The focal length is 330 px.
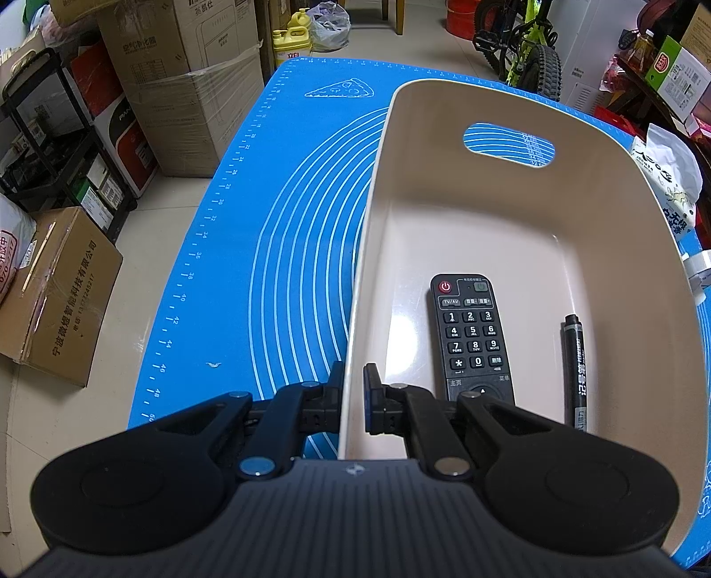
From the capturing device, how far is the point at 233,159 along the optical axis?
310 mm

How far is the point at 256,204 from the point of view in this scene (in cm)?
28.4

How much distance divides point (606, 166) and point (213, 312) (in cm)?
33.6

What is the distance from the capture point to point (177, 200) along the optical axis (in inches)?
34.16

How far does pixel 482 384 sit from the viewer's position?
0.198 m

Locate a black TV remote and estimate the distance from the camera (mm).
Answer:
(470, 337), 215 mm

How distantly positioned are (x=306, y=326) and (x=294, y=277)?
0.041 metres

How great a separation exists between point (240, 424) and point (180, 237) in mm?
877

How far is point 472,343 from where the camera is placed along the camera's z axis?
0.693 feet

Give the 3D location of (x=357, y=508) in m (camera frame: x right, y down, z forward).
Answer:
(0.000, 0.038, 0.049)

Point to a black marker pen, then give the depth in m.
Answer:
[575, 369], 0.213 m

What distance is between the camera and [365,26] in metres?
1.500

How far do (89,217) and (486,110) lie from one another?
2.873 ft

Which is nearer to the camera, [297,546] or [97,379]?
[297,546]

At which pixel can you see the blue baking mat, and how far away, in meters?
[284,248], 0.264 meters

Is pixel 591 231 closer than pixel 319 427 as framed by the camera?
No

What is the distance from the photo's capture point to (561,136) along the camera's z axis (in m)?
0.206

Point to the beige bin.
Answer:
[368,248]

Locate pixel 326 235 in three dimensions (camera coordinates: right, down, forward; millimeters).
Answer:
(-25, -46, 271)

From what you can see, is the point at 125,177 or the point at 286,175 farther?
the point at 125,177

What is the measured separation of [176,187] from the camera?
890 millimetres
